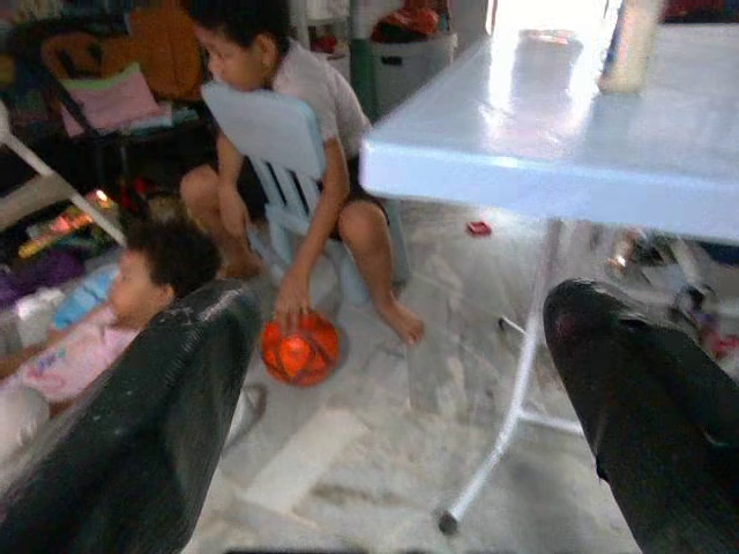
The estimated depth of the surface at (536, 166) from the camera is thirty-four centimetres.
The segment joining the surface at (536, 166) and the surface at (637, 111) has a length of seventeen centimetres.
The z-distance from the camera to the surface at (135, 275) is eighty-eight centimetres.
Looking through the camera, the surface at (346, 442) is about one hundred three centimetres away.
